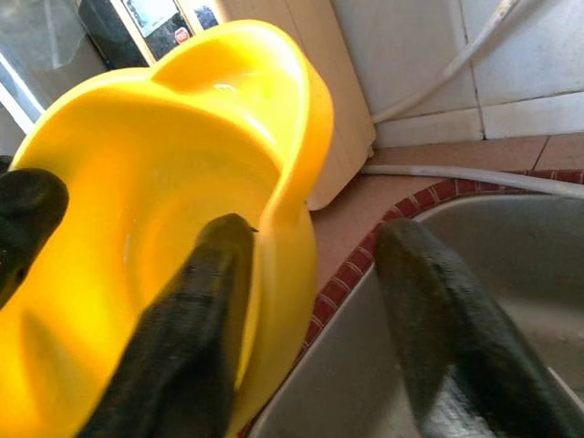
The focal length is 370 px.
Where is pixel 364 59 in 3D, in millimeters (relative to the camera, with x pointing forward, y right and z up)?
(406, 79, 170)

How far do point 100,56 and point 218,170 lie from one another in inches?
15.92

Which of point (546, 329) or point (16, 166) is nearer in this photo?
point (16, 166)

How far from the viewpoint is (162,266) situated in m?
0.149

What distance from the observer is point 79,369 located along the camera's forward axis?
0.136 metres

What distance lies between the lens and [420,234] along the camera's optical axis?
85 millimetres

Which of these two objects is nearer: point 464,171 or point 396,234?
point 396,234

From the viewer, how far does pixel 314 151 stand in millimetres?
75

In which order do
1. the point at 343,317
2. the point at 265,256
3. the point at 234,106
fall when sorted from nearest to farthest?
the point at 265,256 < the point at 234,106 < the point at 343,317

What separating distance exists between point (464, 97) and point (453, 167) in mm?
82

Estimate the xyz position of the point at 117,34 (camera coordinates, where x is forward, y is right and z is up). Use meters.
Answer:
(0.381, -0.185, 0.187)

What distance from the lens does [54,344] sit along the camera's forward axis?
0.439 ft

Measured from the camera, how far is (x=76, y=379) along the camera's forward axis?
0.135 metres

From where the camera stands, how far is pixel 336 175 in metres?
0.366

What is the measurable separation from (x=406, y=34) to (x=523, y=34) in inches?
4.04

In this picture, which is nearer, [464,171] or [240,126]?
[240,126]

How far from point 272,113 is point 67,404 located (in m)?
0.133

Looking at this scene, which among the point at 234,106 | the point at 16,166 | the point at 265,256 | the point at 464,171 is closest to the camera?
the point at 265,256

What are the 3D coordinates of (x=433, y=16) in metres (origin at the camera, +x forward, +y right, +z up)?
(0.337, 0.130, 0.181)

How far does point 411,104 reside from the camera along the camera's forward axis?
39.6 centimetres

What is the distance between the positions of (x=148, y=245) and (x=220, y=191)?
42mm

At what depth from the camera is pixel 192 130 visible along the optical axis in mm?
114

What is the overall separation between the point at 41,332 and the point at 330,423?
8.77 inches
